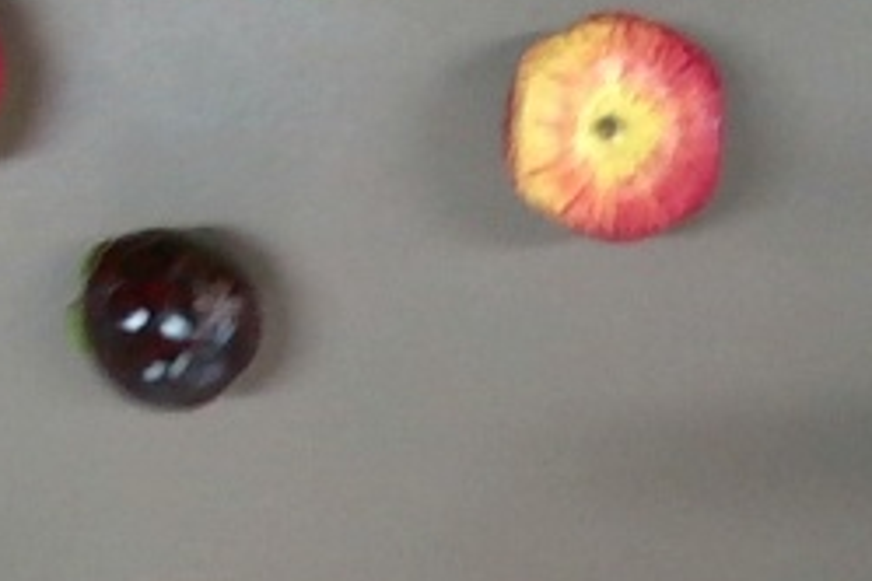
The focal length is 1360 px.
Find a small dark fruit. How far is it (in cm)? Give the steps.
Position in the image: (166, 309)
Opposite edges: (98, 247), (232, 381)
Apparent span = sqrt((232 - 98)^2 + (381 - 247)^2) = 190 px
Physical span ≈ 6.1 cm
Distance from the camera = focal length * physical span / apparent span = 1360 * 6.1 / 190 = 43.7 cm
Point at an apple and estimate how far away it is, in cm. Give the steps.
Position in the image: (618, 99)
Opposite edges: (616, 12), (616, 239)
Apparent span = 239 - 12 = 227 px
Physical span ≈ 6.7 cm
Distance from the camera = focal length * physical span / apparent span = 1360 * 6.7 / 227 = 40.1 cm
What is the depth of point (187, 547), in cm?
51.1
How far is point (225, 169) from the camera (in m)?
0.476
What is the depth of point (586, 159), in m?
0.407
